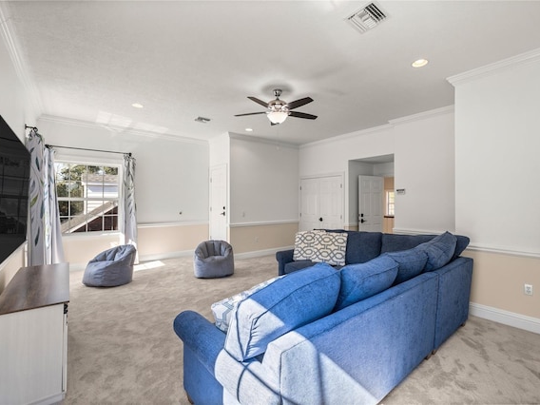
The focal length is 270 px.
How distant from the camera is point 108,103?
4.11 metres

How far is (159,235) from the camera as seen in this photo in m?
5.94

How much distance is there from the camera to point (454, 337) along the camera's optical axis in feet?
8.12

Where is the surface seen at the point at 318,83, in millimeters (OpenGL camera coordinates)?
(609, 1465, -3306)

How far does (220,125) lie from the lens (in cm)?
527

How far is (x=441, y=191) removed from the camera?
413cm

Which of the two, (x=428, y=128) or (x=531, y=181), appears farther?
(x=428, y=128)

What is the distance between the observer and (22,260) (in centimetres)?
345

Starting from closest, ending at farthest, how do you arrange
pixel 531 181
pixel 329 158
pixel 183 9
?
pixel 183 9, pixel 531 181, pixel 329 158

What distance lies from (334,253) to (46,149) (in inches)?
185

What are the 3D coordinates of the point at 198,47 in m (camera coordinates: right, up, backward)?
(-0.67, 1.47, -2.60)

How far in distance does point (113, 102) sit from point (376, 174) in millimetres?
5506

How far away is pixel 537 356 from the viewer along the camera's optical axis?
2.14 metres

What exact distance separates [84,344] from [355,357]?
2446 millimetres

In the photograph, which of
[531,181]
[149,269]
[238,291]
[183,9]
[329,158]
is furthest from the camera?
[329,158]

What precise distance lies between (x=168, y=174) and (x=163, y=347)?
4.30 metres

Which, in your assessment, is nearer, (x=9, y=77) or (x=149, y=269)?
(x=9, y=77)

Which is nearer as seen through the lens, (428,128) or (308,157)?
(428,128)

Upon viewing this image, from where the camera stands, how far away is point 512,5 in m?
1.95

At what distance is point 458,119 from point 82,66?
4276 mm

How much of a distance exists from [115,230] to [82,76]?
3212mm

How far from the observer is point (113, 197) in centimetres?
559

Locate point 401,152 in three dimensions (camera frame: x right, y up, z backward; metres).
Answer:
(2.31, 0.87, -4.63)
